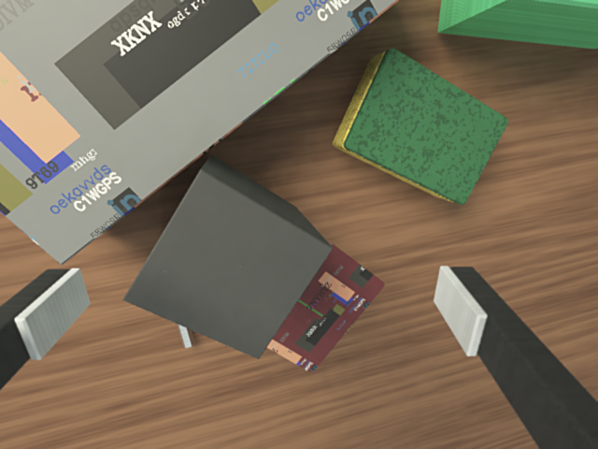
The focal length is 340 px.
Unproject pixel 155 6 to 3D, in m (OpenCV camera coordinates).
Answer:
(-0.055, -0.084, 0.131)

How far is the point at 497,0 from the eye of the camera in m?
0.16

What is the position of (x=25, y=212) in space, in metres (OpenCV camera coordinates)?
(-0.112, -0.005, 0.140)

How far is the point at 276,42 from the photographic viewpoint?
0.14 meters

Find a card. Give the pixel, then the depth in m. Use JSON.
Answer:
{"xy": [325, 311], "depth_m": 0.241}

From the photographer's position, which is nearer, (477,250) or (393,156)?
(393,156)

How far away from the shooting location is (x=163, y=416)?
0.24 m

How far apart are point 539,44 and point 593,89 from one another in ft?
0.19

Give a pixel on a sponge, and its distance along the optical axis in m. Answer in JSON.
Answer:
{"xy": [420, 127], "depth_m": 0.191}

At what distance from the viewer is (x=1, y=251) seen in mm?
191

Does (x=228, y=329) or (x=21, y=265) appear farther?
(x=21, y=265)

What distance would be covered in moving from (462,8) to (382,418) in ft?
0.95

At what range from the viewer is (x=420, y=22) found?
0.20m

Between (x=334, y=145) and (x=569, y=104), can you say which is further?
(x=569, y=104)

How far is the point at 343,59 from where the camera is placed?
20.1 cm

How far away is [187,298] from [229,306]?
0.054 feet

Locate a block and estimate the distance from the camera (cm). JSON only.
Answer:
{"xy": [230, 261], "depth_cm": 13.2}

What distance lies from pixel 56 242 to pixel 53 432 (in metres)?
0.16

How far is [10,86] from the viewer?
0.13 meters

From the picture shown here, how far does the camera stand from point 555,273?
0.28 metres
